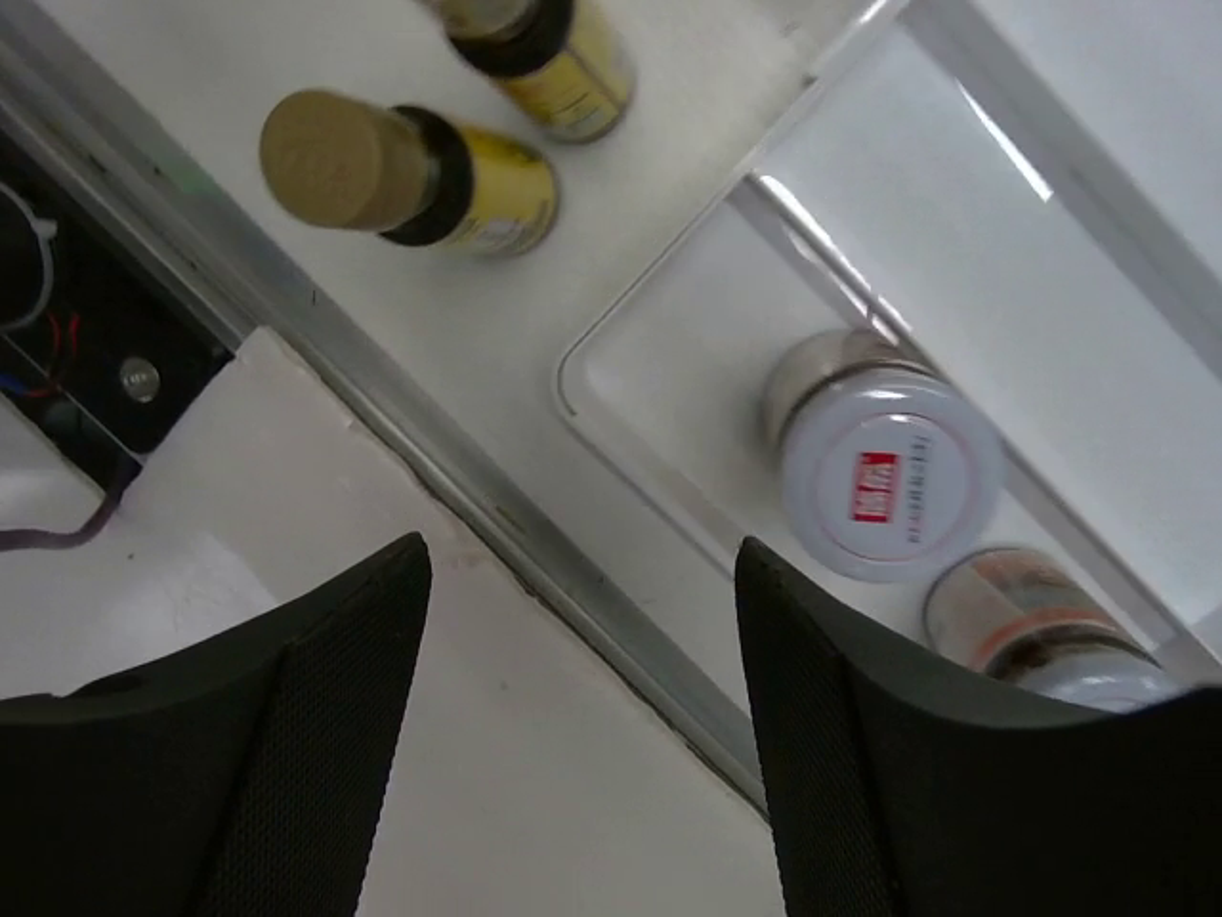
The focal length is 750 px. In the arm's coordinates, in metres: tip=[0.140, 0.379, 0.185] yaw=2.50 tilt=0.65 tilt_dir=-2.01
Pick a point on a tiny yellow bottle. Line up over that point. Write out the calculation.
Tiny yellow bottle: at (409, 176)
Where the gripper would land: (657, 408)
Offset right in the image ≈ -0.046 m
Offset up in the image ≈ 0.075 m
Image right, in the arm's axes = (cos(yaw), sin(yaw)) = (cos(2.50), sin(2.50)) = (-0.801, 0.598)
Image up, in the arm's axes = (-sin(yaw), cos(yaw)) = (-0.598, -0.801)
Move = offset right * image right + offset up * image up = -0.046 * (-0.801, 0.598) + 0.075 * (-0.598, -0.801) = (-0.008, -0.088) m
Goal = tip + move = (0.140, 0.379) + (-0.008, -0.088) = (0.132, 0.291) m
Length of the move = sqrt((-0.008)^2 + (-0.088)^2) = 0.088 m
Lined up to begin with (within 0.02 m)? 0.088 >= 0.02, so no
